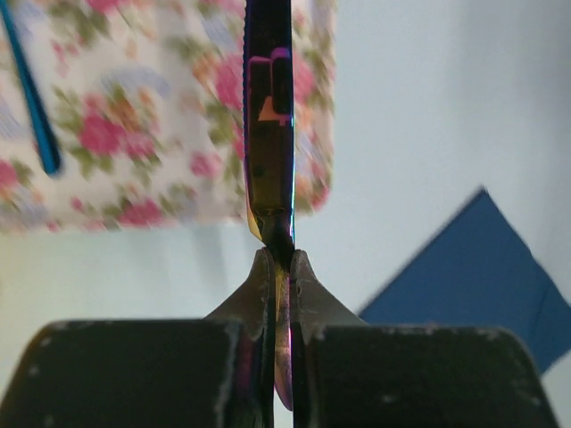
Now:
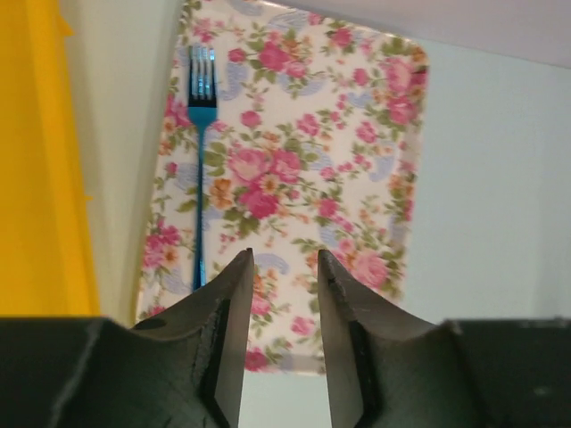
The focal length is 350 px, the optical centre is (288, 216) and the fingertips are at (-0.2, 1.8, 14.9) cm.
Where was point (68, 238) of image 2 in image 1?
out of view
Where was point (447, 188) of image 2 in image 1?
out of view
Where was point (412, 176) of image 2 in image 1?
out of view
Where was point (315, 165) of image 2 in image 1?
out of view
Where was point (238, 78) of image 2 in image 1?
out of view
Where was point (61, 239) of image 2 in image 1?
out of view
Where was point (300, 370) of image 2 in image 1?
[207, 220]
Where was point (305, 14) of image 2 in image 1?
out of view
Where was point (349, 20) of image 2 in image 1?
out of view
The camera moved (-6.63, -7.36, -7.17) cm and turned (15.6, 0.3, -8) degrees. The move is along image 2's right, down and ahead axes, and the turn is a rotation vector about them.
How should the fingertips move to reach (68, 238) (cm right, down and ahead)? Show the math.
Same point in image 1: out of view, so can't triangulate
Depth ≈ 20.9 cm
Right of the camera ≈ -13.3 cm
Down from the camera ≈ 1.3 cm
From the fingertips = (right, down, depth) - fingertips = (-13.3, 1.3, 20.9) - (-0.2, 1.8, 14.9) = (-13.1, -0.5, 6.0) cm
Would the fingertips close on that exact spot? no
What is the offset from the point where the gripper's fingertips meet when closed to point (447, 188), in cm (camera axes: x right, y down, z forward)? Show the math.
Same point in image 1: out of view, so can't triangulate
Depth ≈ 32.9 cm
Right of the camera = (x - centre x) * depth / focal length = (447 - 288) * 32.9 / 350 = 14.9 cm
Down from the camera = (y - centre y) * depth / focal length = (188 - 216) * 32.9 / 350 = -2.6 cm
From the fingertips = (right, down, depth) - fingertips = (14.9, -2.6, 32.9) - (-0.2, 1.8, 14.9) = (15.1, -4.4, 18.0) cm
Would the fingertips close on that exact spot? no
